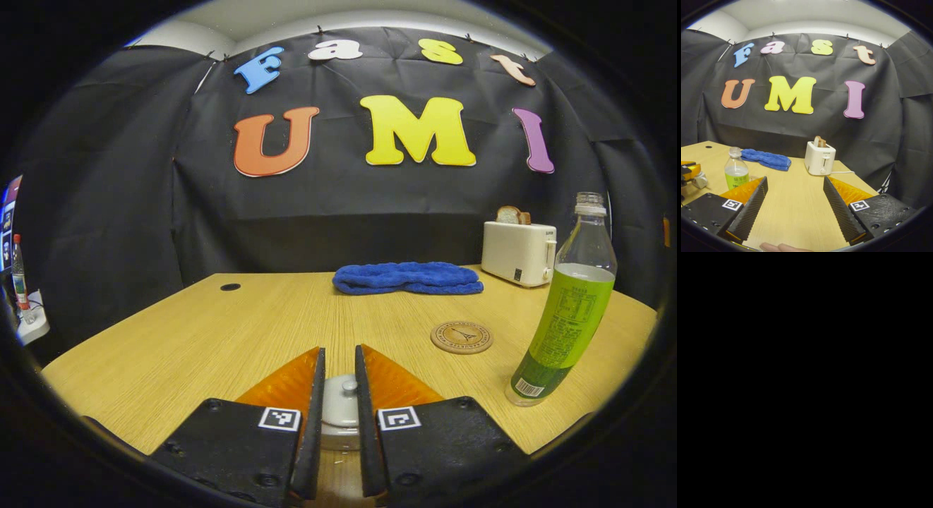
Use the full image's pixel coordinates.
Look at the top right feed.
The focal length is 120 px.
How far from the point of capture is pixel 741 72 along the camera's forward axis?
2.755ft

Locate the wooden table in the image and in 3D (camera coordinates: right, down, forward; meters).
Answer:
[797, 207], at (-0.025, 0.291, 0.266)

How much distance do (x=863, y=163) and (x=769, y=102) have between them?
0.870 m

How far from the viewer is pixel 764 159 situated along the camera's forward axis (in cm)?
58.0

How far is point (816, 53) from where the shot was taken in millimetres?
803

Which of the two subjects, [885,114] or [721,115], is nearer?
[885,114]

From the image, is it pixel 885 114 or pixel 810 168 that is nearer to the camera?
pixel 810 168

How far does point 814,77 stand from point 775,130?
0.531 meters

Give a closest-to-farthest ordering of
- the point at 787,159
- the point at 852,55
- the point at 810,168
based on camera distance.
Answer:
the point at 810,168, the point at 787,159, the point at 852,55

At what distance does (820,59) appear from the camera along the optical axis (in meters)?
0.792

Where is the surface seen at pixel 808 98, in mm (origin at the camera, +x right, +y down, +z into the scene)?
(11, -219, 769)

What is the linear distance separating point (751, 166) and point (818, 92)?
0.688 meters

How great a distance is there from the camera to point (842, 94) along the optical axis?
0.732m

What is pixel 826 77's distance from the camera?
0.769m

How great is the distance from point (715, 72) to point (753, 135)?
3.564 feet

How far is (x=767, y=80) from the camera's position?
812 mm

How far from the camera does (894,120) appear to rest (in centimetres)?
66.5

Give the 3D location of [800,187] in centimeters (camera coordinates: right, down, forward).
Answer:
(-2.2, 28.9, 39.9)
